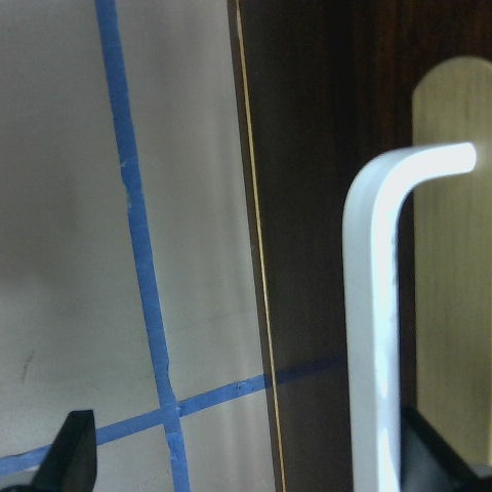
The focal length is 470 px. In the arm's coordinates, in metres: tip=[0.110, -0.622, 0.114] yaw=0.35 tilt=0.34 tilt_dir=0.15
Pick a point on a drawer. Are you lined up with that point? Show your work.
Drawer: pixel (320, 155)
Spot straight below the gripper: (152, 313)
Offset right in the image ≈ 0.056 m
Offset up in the image ≈ 0.088 m
Image right, in the arm's axes = (cos(yaw), sin(yaw)) = (cos(0.35), sin(0.35)) = (0.939, 0.343)
Image up, in the arm's axes = (-sin(yaw), cos(yaw)) = (-0.343, 0.939)
Move = offset right * image right + offset up * image up = 0.056 * (0.939, 0.343) + 0.088 * (-0.343, 0.939) = (0.022, 0.102) m
New position = tip + move = (0.110, -0.622) + (0.022, 0.102) = (0.132, -0.520) m
Length of the move = sqrt(0.022^2 + 0.102^2) = 0.104 m
Lined up (within 0.02 m)? 0.104 >= 0.02, so no
